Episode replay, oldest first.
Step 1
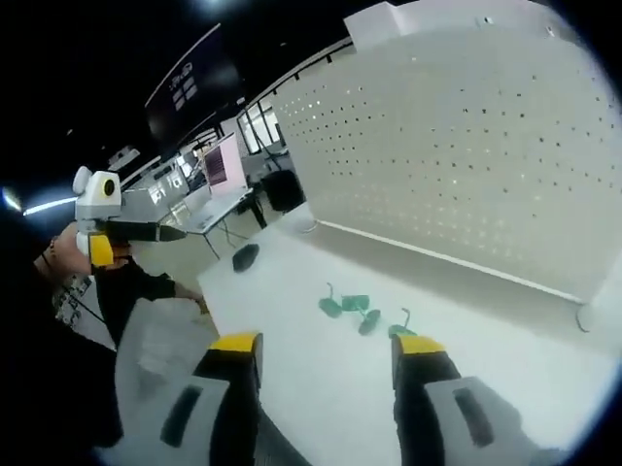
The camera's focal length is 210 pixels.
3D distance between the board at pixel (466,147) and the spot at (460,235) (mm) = 145
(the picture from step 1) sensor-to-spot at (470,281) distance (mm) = 271
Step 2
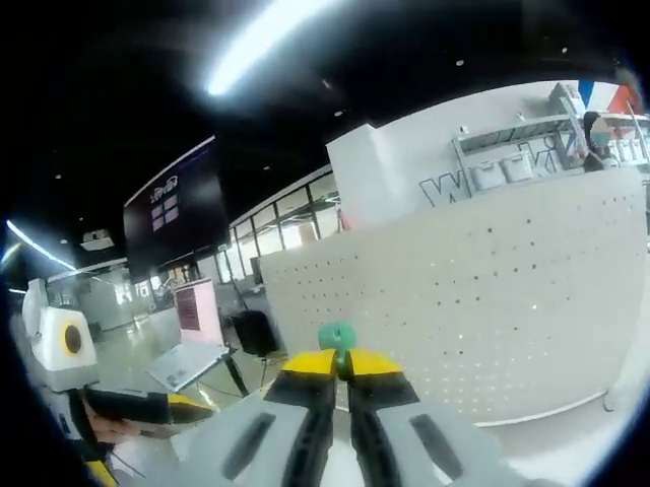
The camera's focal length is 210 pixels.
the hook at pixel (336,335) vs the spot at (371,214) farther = spot at (371,214)
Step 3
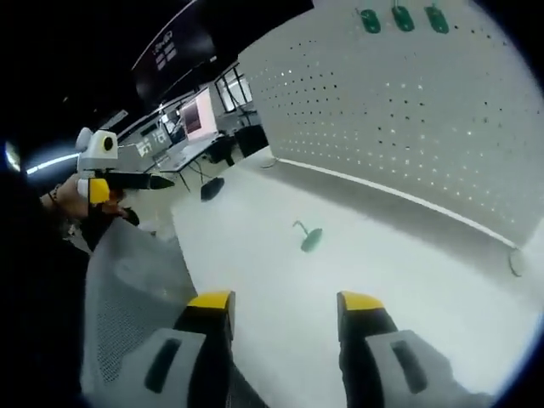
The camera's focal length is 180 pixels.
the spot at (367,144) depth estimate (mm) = 287
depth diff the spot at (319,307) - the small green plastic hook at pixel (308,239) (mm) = -89
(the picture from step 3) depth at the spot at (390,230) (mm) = 245
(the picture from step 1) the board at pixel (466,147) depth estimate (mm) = 200
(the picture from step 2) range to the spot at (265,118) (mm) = 2186
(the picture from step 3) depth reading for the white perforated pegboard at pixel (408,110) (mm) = 187
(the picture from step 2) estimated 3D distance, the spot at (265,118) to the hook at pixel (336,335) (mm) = 2800
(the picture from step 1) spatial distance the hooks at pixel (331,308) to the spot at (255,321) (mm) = 149
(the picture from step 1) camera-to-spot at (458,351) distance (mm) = 192
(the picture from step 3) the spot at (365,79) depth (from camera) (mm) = 206
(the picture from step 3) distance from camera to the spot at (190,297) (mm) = 263
